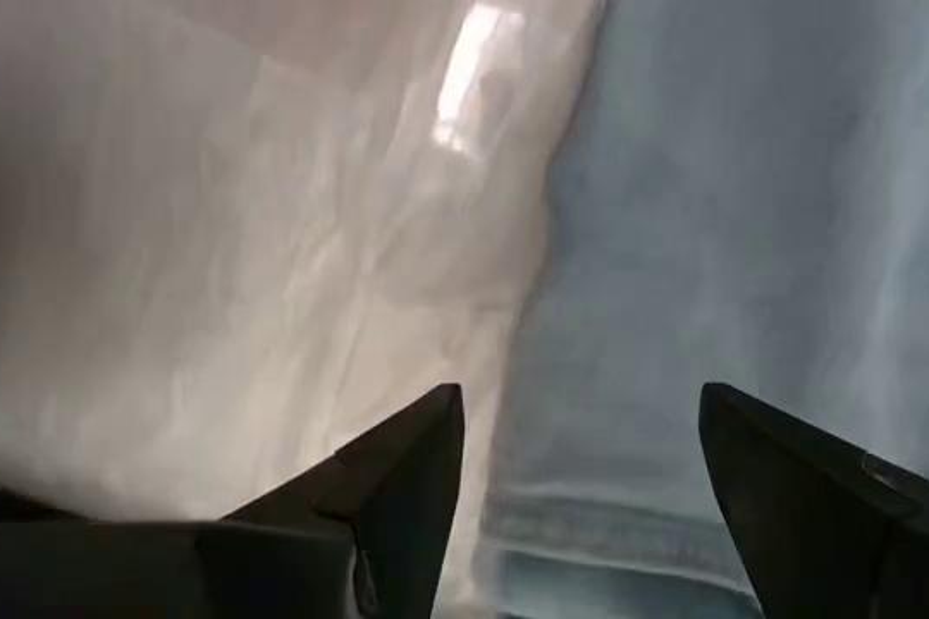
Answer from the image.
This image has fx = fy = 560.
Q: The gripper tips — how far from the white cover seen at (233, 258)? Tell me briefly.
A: Measured from the fingertips, the white cover seen at (233, 258) is 11.7 centimeters away.
